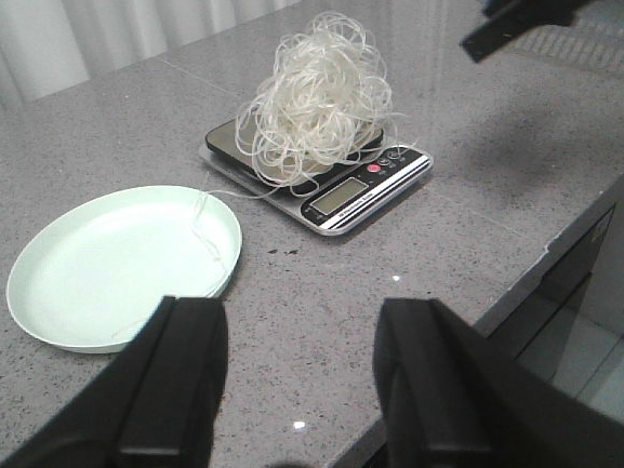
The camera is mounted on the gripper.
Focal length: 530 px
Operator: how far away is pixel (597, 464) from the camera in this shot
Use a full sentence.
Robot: The depth of pixel (597, 464) is 6.4 cm.
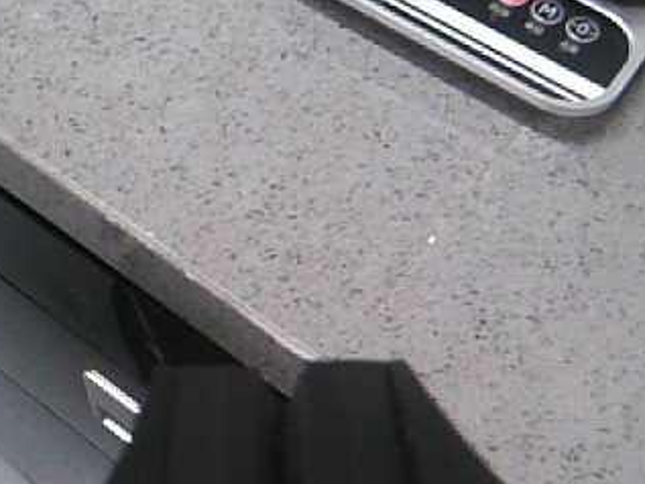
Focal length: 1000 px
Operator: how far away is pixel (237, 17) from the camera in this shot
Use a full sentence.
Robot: The depth of pixel (237, 17) is 39.0 cm.
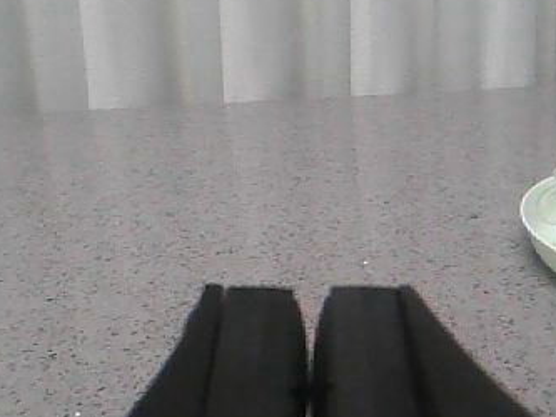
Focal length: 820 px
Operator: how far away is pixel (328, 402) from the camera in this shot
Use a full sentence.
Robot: The depth of pixel (328, 402) is 9.2 cm.
